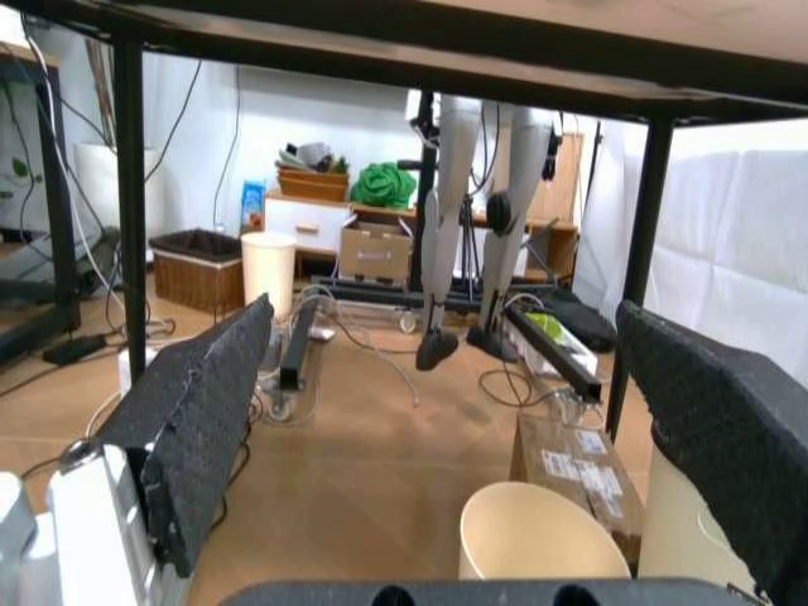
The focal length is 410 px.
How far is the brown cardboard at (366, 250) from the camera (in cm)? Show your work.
Actual size ≈ 35.1 cm
Edge pixels: (341, 247), (408, 255)
Size in the image = sqrt((408 - 341)^2 + (255 - 247)^2) = 67 px
Depth = focal length * actual size / size in the image = 410 * 35.1 / 67 = 214.8 cm
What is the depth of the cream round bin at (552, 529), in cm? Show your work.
Actual size ≈ 21.1 cm
Edge pixels: (461, 531), (603, 529)
Size in the image = sqrt((603 - 461)^2 + (531 - 529)^2) = 142 px
Depth = focal length * actual size / size in the image = 410 * 21.1 / 142 = 60.9 cm
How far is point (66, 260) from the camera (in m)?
1.51
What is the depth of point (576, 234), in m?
2.50
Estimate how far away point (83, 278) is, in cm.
180.7
